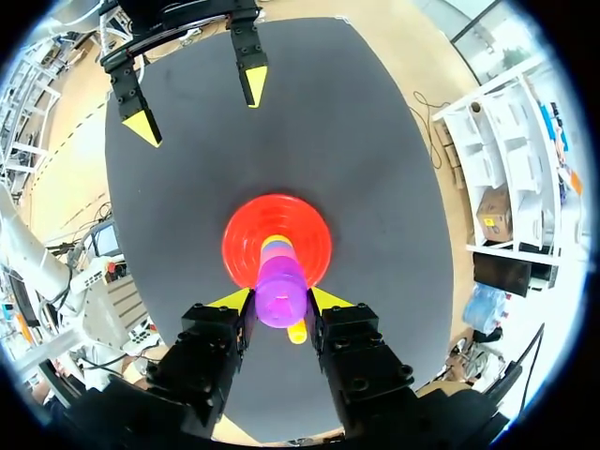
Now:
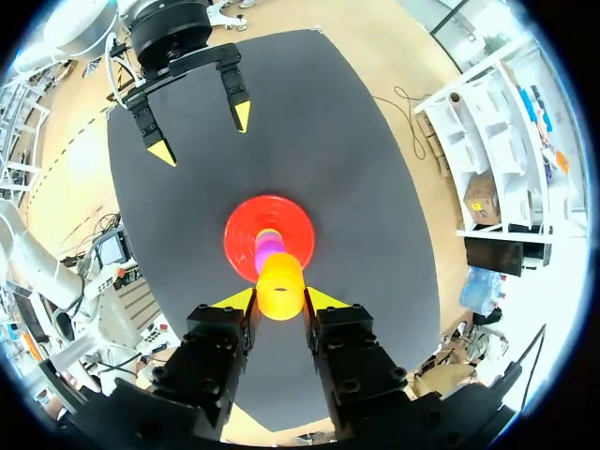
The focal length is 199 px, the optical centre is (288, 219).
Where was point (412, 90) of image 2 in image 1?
[432, 97]
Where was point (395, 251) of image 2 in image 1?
[415, 268]
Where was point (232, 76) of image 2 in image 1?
[245, 33]
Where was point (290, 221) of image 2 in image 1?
[303, 227]
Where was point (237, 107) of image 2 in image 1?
[249, 72]
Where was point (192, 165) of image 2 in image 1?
[192, 152]
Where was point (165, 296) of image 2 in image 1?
[152, 298]
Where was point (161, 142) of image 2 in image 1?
[141, 114]
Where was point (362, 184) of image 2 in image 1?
[387, 189]
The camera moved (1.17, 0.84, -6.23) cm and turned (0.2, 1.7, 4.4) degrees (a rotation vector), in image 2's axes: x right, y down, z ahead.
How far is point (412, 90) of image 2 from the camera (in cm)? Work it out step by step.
Same point in image 1: (432, 97)
Lens distortion: too large to triangulate
Depth ~ 117.8 cm
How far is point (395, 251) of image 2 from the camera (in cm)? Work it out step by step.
Same point in image 1: (415, 268)
Lens distortion: too large to triangulate
Depth ~ 41.4 cm
